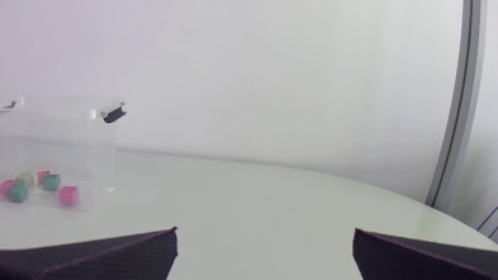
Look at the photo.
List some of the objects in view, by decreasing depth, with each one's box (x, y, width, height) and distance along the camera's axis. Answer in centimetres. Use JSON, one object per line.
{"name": "pink cube", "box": [58, 186, 21, 21], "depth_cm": 40.2}
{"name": "teal cube", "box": [42, 174, 19, 17], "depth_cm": 38.6}

